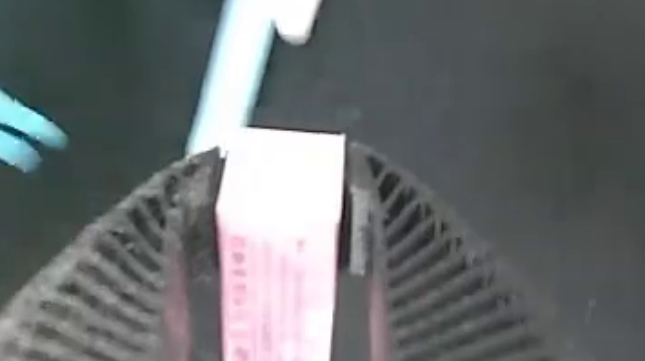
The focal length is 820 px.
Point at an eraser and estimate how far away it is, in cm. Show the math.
Location: (277, 305)
Edges: (220, 294), (334, 301)
Size in pixels = sqrt((334 - 220)^2 + (301 - 294)^2) = 114 px
Actual size: about 1.8 cm
Depth = focal length * actual size / size in pixels = 820 * 1.8 / 114 = 12.9 cm
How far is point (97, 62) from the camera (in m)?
0.26
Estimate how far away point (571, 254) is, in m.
0.27
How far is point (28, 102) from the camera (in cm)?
26.1
